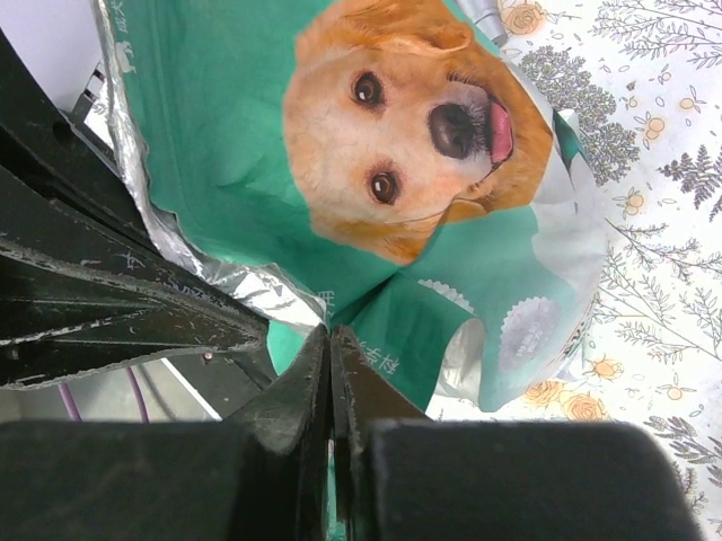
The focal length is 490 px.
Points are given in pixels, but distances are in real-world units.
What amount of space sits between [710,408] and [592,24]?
0.314m

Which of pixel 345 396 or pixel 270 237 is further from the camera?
pixel 270 237

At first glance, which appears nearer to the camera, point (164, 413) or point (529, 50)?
point (529, 50)

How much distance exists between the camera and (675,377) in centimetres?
37.8

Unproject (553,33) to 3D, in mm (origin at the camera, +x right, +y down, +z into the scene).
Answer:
(161, -200, 419)

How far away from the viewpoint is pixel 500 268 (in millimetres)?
213

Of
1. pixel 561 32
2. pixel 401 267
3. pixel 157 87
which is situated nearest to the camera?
pixel 157 87

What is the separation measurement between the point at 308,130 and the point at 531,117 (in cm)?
9.6

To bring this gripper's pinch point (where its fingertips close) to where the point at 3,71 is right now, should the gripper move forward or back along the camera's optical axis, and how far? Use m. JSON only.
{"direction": "back", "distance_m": 0.044}

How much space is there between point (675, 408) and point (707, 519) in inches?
3.20

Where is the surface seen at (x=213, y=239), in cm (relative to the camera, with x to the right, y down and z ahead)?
(-4.7, -1.0, 15.3)

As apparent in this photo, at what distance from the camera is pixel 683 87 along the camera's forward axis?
38.4 centimetres

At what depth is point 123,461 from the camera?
0.031 m

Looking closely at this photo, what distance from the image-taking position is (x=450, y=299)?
0.671 ft

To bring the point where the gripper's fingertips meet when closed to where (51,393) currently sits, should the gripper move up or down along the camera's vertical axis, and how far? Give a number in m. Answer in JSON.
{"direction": "down", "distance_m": 0.145}

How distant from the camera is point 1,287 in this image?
12.5 cm

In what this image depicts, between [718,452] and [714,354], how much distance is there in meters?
0.072

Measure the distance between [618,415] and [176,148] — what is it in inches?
15.16

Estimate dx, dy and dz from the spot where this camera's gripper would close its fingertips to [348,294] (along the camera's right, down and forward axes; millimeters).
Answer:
(3, -10, 44)

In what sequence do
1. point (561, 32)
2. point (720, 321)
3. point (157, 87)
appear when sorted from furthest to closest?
point (561, 32) → point (720, 321) → point (157, 87)

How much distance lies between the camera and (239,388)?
0.512 m

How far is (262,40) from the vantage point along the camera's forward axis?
0.566 feet

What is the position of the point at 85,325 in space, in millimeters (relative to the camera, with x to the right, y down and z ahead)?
(-76, 15, 130)

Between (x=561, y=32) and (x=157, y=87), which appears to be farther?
(x=561, y=32)

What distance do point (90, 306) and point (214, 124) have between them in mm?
74

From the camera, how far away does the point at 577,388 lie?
15.83 inches

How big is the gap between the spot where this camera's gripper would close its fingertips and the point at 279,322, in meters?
0.018
